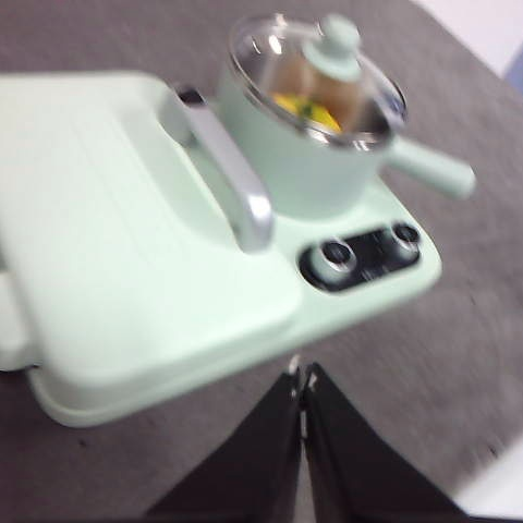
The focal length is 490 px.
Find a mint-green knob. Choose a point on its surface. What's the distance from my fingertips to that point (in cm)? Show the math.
Where the fingertips would meet: at (307, 380), depth ~ 12.3 cm
Mint-green knob: at (332, 53), depth ~ 38.1 cm
Ahead = object depth - fingertip depth = 38.1 - 12.3 = 25.8 cm
Right of the fingertips ~ 2.2 cm
Down from the fingertips ~ -19.0 cm
Straight-line distance = sqrt(ahead**2 + right**2 + down**2) = sqrt(25.8**2 + 2.2**2 + (-19.0)**2) = 32.1 cm
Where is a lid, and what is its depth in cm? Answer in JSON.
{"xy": [301, 70], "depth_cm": 40.3}
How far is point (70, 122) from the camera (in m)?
0.358
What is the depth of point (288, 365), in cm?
39.8
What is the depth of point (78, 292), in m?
0.279
